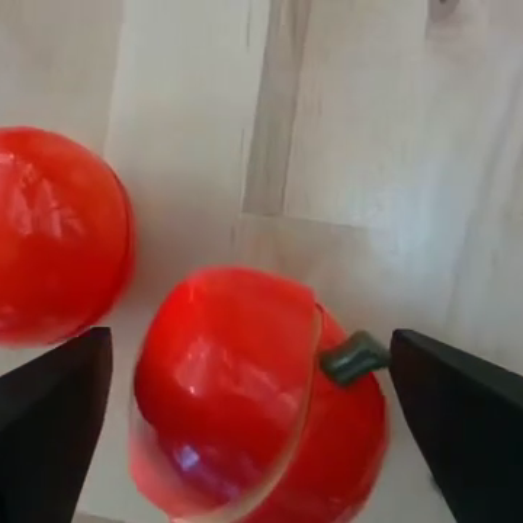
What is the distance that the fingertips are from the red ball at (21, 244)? 5.6 cm.
